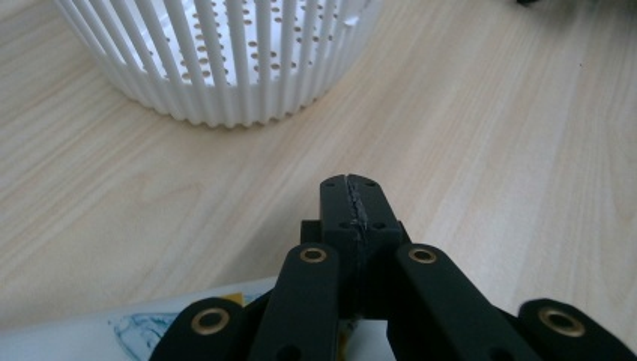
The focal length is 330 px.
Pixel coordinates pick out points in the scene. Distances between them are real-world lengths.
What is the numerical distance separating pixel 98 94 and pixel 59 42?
0.039m

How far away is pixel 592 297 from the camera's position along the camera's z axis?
13.3 centimetres

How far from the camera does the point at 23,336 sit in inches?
4.09

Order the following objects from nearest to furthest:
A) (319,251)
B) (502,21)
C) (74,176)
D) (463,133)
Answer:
1. (319,251)
2. (74,176)
3. (463,133)
4. (502,21)

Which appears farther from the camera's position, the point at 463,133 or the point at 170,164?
the point at 463,133

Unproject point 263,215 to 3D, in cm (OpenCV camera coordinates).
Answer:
(-2.2, 1.4, 13.1)

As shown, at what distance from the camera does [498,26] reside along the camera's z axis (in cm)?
20.4

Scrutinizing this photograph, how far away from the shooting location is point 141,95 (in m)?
0.132

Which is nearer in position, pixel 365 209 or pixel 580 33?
pixel 365 209

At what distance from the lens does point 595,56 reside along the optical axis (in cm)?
20.2

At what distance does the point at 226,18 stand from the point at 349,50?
5.3cm

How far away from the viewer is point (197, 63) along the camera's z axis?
0.347ft

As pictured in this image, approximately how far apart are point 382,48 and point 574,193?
12.1 centimetres

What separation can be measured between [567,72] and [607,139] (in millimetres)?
47

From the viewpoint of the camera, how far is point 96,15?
0.099 meters

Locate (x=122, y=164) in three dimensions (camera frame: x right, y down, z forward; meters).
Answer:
(-0.081, -0.007, 0.134)

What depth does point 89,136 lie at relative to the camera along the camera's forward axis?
0.137m

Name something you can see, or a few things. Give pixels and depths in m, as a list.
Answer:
- pale strip (113, 334): 0.091 m
